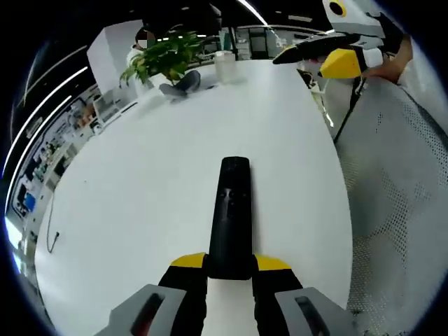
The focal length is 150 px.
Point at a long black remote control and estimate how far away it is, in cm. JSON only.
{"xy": [229, 258], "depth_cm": 10.0}
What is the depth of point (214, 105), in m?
0.36
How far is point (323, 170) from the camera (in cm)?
18.1
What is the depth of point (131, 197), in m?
0.21
